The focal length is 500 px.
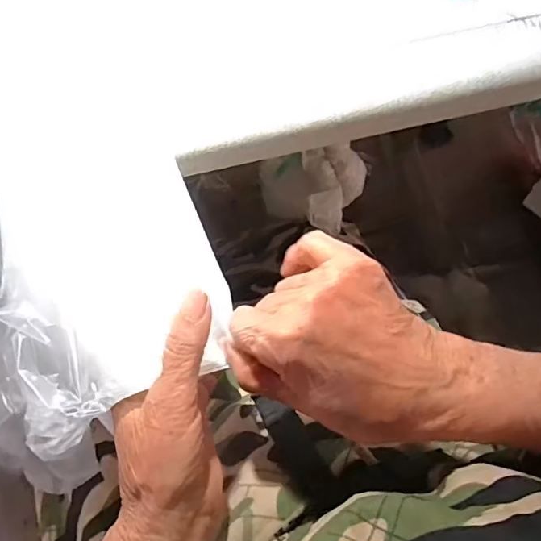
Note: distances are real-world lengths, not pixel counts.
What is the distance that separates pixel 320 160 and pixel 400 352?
0.322 meters

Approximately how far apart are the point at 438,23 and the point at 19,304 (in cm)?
32.7

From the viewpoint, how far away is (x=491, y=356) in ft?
0.815

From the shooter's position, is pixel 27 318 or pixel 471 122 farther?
pixel 471 122

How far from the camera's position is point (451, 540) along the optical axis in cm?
19.7

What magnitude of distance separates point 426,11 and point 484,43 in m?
0.045

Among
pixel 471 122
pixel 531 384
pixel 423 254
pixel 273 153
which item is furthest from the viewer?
pixel 471 122

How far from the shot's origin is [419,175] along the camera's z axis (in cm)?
96.7

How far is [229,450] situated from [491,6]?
0.349 meters

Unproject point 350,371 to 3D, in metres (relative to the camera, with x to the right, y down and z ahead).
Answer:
(0.036, 0.047, 0.225)

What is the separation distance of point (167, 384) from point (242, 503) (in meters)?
0.104

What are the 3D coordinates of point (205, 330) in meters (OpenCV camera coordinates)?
(-0.033, 0.031, 0.243)

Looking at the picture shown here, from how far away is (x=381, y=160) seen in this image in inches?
38.69

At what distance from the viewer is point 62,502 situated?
0.390 m

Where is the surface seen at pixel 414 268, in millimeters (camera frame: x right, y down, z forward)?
(259, 4, 935)

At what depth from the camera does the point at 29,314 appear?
251mm

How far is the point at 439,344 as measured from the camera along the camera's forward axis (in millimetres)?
248

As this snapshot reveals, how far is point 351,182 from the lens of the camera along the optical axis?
0.531m

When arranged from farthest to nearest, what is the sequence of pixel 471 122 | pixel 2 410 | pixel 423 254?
pixel 471 122, pixel 423 254, pixel 2 410

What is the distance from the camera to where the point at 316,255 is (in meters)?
0.266

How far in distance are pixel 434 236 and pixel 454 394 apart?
0.738m

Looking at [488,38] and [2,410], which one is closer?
[2,410]
